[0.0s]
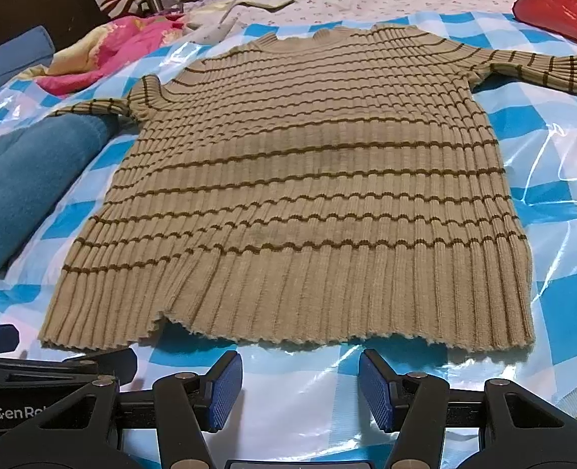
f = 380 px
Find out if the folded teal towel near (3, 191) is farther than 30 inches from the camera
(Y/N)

N

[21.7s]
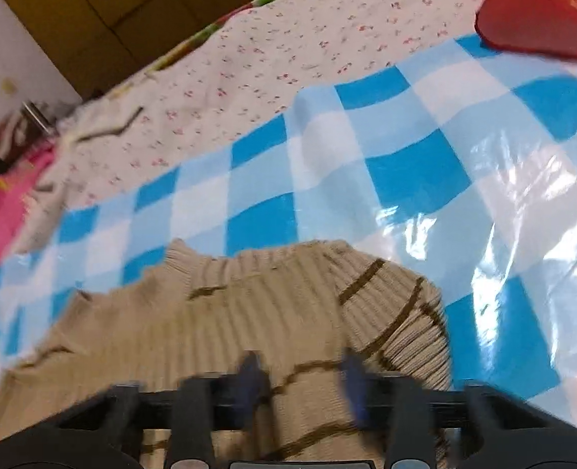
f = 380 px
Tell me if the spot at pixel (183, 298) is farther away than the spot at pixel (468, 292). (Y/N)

Y

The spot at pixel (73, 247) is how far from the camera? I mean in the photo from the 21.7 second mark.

About 13.9 inches

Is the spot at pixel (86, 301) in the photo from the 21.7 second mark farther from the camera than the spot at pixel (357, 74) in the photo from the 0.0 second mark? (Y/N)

N

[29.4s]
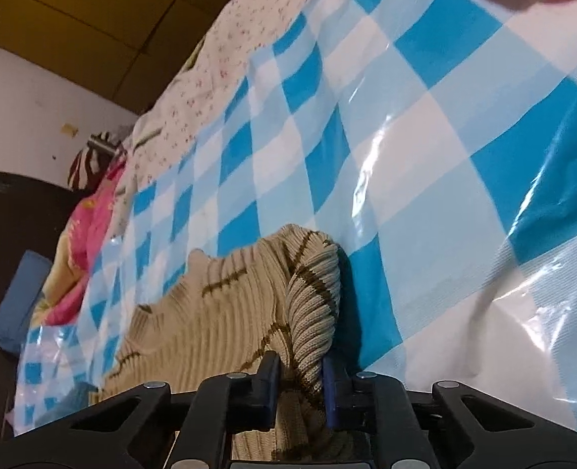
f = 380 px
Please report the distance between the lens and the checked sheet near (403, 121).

About 7.1 inches

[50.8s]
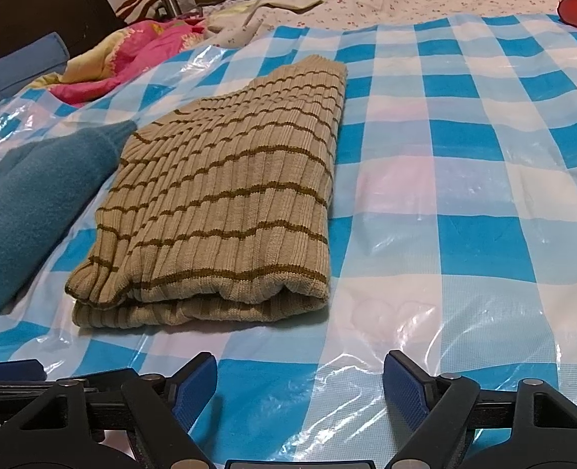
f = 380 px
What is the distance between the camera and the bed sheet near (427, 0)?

About 25.5 inches

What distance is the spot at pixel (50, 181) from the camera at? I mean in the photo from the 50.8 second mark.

About 13.2 inches

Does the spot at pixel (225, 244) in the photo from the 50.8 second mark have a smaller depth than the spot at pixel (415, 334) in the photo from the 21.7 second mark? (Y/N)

N

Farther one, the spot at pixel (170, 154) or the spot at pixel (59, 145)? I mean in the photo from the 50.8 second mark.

The spot at pixel (59, 145)

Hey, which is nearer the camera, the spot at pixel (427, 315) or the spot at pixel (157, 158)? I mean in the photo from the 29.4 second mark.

The spot at pixel (427, 315)

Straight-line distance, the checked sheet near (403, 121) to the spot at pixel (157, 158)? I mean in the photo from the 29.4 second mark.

About 19.3 inches

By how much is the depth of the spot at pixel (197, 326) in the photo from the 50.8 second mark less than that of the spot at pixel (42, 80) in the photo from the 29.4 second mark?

64.5 inches

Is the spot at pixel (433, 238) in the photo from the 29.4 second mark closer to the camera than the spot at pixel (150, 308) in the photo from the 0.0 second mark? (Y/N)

Y

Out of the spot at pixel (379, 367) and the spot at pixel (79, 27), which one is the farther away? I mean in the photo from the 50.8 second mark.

The spot at pixel (79, 27)

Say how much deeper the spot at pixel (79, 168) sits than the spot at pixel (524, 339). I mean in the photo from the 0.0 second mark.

About 10.4 inches

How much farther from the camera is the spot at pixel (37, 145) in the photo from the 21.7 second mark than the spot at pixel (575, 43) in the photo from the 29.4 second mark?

34.3 inches

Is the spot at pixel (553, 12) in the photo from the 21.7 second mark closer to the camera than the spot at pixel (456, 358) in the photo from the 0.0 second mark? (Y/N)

N

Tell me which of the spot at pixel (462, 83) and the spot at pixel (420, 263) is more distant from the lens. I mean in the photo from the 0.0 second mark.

The spot at pixel (462, 83)

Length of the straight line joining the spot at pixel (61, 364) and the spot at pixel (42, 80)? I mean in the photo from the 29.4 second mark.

About 80.6 inches

